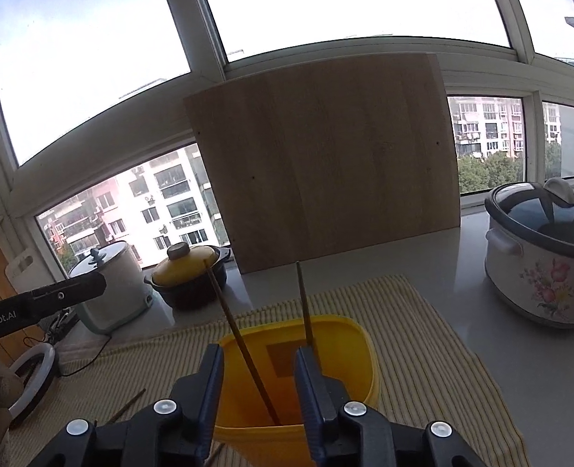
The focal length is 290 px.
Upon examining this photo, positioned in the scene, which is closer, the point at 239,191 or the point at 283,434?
the point at 283,434

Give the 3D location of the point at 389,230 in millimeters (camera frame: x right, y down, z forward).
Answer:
(231, -11, 635)

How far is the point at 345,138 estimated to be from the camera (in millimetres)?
566

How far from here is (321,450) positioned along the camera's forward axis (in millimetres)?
62

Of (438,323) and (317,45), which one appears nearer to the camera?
(438,323)

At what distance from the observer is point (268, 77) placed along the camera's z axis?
519mm

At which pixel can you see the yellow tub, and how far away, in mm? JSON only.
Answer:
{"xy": [276, 451], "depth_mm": 175}

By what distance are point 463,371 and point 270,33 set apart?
2.407 ft

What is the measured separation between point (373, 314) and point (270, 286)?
0.228 m

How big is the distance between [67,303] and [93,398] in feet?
1.189

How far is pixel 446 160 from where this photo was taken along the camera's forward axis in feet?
1.907

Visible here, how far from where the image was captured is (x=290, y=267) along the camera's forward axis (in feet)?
2.101

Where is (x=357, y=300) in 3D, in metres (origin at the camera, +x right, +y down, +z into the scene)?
(0.120, 0.109, 0.474)

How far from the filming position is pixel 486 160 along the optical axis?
69.9cm

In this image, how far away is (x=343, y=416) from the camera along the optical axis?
0.231 feet

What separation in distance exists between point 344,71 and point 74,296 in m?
0.580

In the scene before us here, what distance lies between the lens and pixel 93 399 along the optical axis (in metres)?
0.360

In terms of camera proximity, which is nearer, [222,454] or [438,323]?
[222,454]
